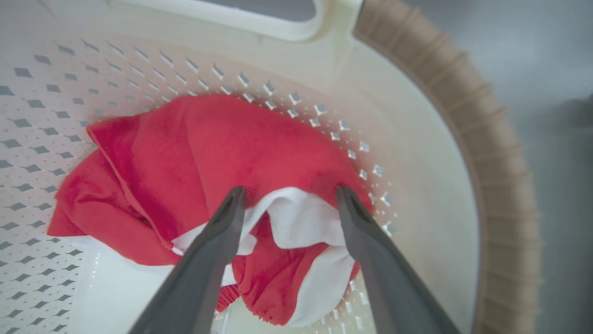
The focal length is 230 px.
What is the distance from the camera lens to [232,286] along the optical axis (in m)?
0.174

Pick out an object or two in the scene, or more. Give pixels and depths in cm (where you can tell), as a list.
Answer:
- red garment (222, 148): 12.9 cm
- basket (486, 139)

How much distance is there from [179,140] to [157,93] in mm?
33

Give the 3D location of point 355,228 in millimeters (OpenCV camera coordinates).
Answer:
(22, 19, 83)

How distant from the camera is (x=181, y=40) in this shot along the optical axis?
0.321 ft

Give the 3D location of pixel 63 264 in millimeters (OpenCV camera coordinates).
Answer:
(-207, 77, 187)

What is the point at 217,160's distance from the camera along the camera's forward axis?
13.0 cm

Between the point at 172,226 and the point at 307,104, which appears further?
the point at 172,226

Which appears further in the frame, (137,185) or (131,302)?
(131,302)

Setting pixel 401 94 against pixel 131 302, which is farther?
pixel 131 302

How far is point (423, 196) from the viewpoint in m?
0.086

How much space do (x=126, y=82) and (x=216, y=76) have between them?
0.225 feet

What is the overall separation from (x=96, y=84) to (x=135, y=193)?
0.248ft

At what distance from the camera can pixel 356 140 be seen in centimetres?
11.2

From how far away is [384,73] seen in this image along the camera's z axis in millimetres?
70

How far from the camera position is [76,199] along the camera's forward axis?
0.164 m

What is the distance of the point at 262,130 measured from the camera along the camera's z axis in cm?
12.2
